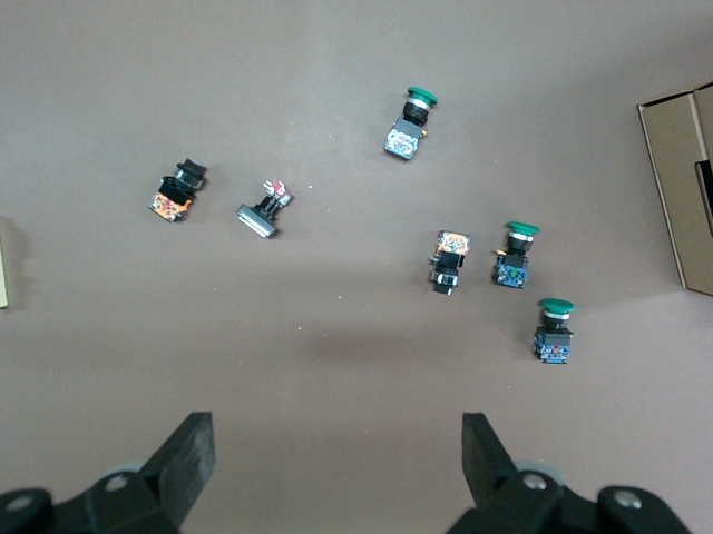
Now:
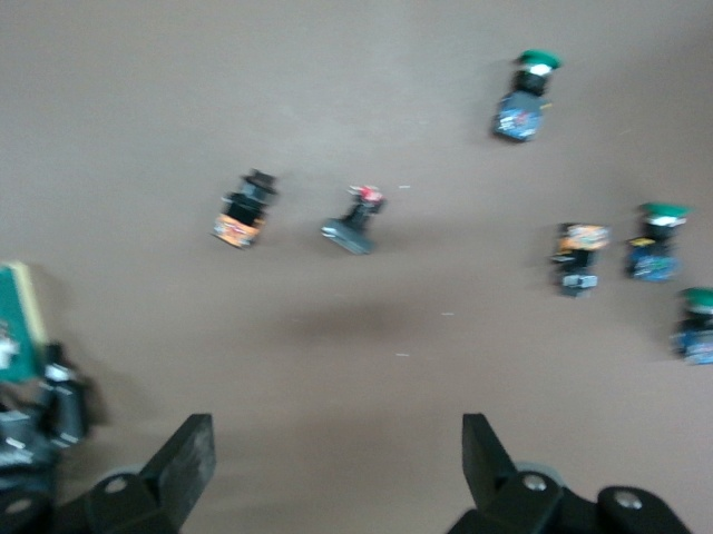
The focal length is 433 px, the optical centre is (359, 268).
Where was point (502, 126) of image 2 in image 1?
[391, 146]
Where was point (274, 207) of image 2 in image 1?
[202, 192]
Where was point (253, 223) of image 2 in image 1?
[185, 203]
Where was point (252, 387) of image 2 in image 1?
[171, 342]
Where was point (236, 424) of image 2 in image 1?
[155, 372]
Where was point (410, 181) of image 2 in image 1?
[315, 183]
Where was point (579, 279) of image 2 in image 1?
[450, 278]
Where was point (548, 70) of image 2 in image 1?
[427, 104]
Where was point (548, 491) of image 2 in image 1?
on the gripper
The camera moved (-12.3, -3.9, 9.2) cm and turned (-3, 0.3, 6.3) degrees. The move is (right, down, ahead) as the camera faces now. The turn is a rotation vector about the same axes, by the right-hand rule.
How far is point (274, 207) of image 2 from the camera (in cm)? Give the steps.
Same point in image 1: (202, 192)
Lens distortion: small
With the camera's turn undone = (202, 192) rotated by (3, -0.3, -6.3) degrees = (189, 186)
Shift in x = 189 - 274 = -85 px
Pixels from centre = 189 - 359 = -170 px
Depth = (focal length * move right - pixels from centre * move ahead) / shift = (433 * (-12.3) - (-170) * 9.2) / (-85) = (-5325.9 - (-1564)) / (-85) = -3761.9 / (-85) = 44.3 cm
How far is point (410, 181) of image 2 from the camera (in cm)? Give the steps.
Same point in image 1: (315, 183)
Lens distortion: small
With the camera's turn undone = (315, 183) rotated by (3, -0.3, -6.3) degrees = (302, 165)
Shift in x = 302 - 410 = -108 px
Pixels from centre = 302 - 359 = -57 px
Depth = (focal length * move right - pixels from centre * move ahead) / shift = (433 * (-12.3) - (-57) * 9.2) / (-108) = (-5325.9 - (-524.4)) / (-108) = -4801.5 / (-108) = 44.5 cm
